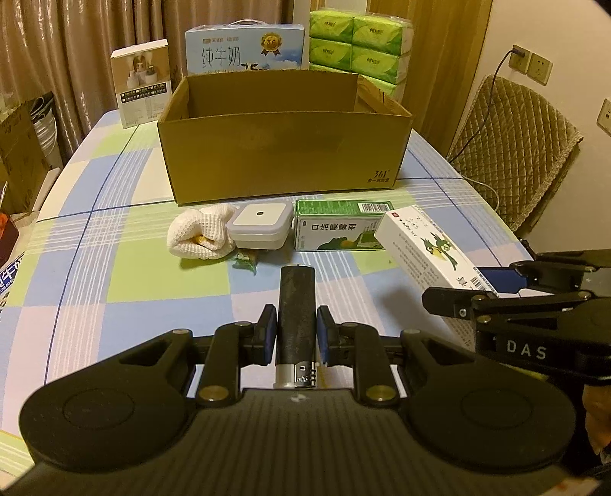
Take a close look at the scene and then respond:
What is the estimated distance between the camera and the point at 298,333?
0.148 metres

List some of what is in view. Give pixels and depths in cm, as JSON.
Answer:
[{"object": "black lighter", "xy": [297, 305], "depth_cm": 16.1}]

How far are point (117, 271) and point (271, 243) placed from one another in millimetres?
192

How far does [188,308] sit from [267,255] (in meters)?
0.109

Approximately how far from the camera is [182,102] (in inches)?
14.86

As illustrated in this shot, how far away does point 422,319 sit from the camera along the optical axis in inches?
11.05

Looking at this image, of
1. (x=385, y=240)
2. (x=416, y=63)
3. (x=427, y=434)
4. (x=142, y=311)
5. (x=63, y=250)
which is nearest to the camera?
(x=427, y=434)

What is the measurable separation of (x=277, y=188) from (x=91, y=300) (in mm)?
285

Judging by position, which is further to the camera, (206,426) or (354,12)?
(354,12)

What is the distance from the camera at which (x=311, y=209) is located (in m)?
0.305

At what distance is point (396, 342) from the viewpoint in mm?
94

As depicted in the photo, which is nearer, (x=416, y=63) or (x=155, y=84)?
(x=155, y=84)

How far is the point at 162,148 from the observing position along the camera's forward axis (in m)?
0.308

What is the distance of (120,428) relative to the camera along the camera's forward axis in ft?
0.135

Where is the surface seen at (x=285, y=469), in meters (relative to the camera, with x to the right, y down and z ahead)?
(-0.002, 0.040, 0.039)

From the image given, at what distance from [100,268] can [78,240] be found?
80 millimetres

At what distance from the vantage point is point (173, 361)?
2.84 inches

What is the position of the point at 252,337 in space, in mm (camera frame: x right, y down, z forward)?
(-18, 37, 107)
